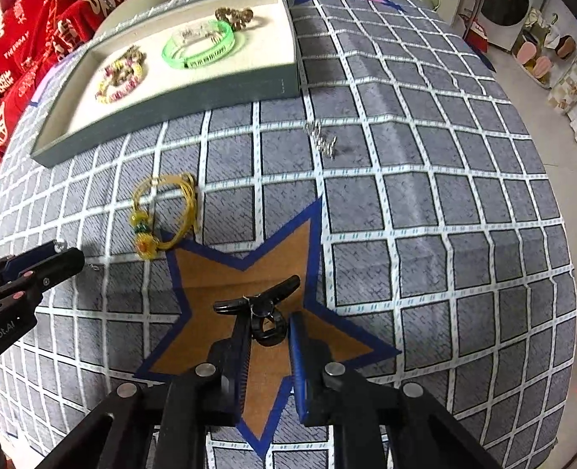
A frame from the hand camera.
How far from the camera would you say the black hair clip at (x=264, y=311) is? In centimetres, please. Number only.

11.5

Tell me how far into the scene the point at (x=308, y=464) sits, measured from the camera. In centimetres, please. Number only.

11.2

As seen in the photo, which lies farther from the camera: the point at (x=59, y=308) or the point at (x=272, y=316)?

point at (x=59, y=308)

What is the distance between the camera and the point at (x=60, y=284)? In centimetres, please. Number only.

15.6

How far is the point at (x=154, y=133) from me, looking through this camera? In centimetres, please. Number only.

18.6

